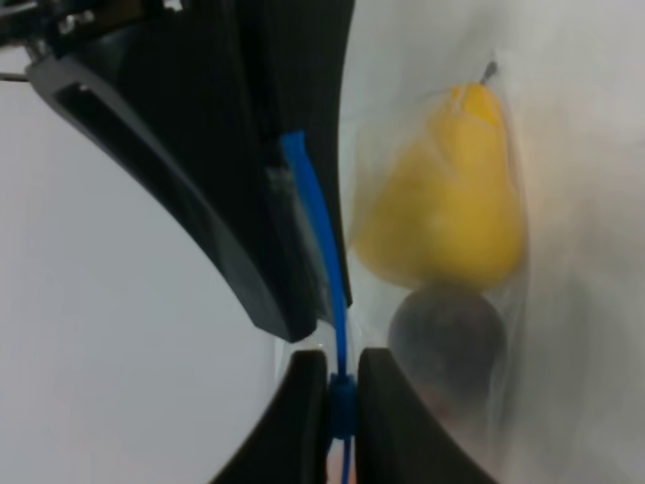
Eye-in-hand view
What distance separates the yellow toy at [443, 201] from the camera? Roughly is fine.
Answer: 0.22 m.
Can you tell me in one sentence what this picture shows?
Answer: A black robot gripper holds a thin blue strip, with a yellow pear-shaped object and a dark rounded object behind it on a pale surface.
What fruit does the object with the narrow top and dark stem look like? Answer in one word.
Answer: Pear
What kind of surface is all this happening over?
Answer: It is a plain, pale grey or whitish surface.
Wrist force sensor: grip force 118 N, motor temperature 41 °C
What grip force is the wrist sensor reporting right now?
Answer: The wrist sensor reports a grip force of 118 N.
